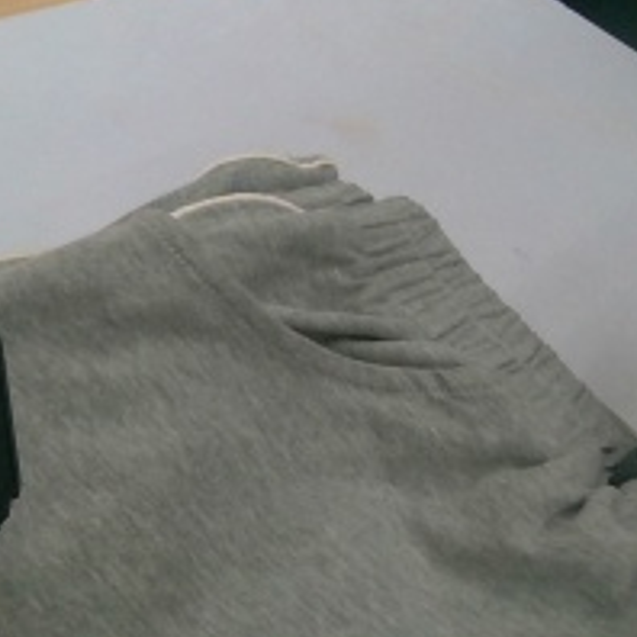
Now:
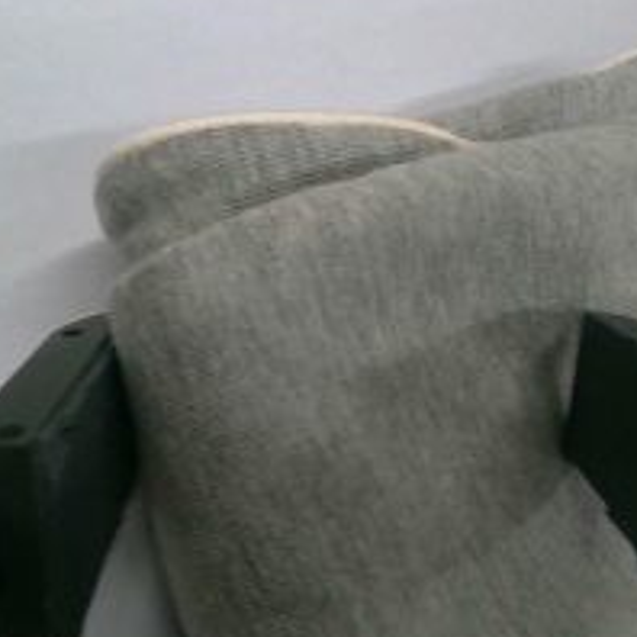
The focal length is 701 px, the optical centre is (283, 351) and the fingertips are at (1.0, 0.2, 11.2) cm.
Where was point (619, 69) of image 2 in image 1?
[195, 181]
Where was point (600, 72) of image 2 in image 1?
[183, 186]
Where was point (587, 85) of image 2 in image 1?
[172, 195]
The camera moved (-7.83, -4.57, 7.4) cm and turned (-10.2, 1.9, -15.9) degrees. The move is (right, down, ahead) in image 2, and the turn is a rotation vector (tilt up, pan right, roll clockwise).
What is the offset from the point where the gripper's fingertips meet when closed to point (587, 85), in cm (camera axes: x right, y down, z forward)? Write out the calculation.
Match in image 1: (172, 195)
Lens distortion: small
Corrected for the turn = (172, 195) rotated by (10.2, -1.9, 15.9) degrees = (209, 27)
Parallax in x = 209 - 587 = -378 px
Pixels from centre = 209 - 283 = -74 px
Depth = (focal length · move right - pixels from centre · move ahead) / parallax = (701 · (-7.83) - (-74) · 7.4) / (-378) = (-5488.83 - (-547.6)) / (-378) = -4941.23 / (-378) = 13.1 cm
Right of the camera = (x - centre x) · depth / focal length = (587 - 283) · 13.1 / 701 = 5.7 cm
Down from the camera = (y - centre y) · depth / focal length = (85 - 351) · 13.1 / 701 = -5.0 cm
Offset = (right, down, depth) - fingertips = (5.7, -5.0, 13.1) - (1.0, 0.2, 11.2) = (4.7, -5.2, 1.9) cm
Would the fingertips close on that exact spot? no
